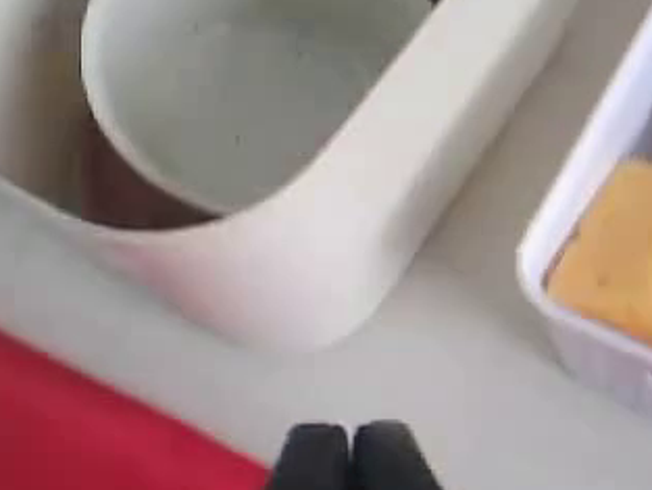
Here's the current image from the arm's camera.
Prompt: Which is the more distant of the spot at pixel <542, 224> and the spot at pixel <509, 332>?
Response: the spot at pixel <509, 332>

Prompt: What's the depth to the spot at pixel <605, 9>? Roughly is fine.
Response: 43 cm

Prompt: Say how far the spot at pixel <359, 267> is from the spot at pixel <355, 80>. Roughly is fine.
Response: 10 cm

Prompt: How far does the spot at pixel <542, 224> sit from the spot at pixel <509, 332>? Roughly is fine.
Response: 9 cm

